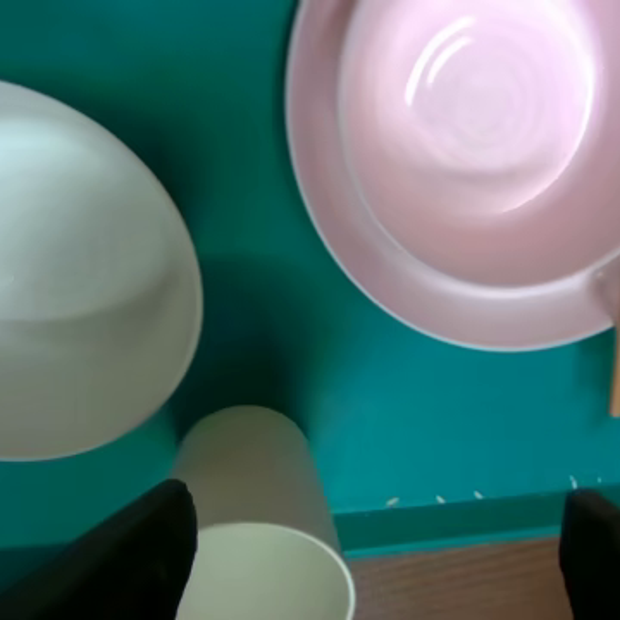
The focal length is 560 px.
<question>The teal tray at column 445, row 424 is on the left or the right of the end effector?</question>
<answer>Right</answer>
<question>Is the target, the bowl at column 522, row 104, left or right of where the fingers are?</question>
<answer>Right</answer>
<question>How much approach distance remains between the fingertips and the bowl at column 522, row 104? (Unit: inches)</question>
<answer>6.2 in</answer>
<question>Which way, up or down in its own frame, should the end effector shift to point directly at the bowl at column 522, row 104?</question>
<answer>Up</answer>
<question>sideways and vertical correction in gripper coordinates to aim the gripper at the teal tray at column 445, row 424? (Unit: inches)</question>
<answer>Right by 1.2 in, down by 3.7 in</answer>
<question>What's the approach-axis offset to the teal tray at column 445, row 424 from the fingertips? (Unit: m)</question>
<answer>0.146 m</answer>
